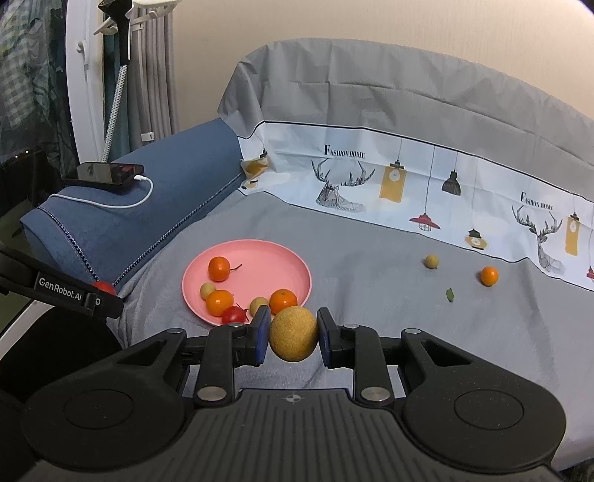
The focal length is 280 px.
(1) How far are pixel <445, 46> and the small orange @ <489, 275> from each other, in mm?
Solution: 680
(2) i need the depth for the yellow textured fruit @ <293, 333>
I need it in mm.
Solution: 121
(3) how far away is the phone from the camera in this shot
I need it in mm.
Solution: 382
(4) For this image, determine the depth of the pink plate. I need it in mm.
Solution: 488
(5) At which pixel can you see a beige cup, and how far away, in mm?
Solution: no beige cup in this image
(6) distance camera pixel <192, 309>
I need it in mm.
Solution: 358
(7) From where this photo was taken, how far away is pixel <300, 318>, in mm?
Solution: 126
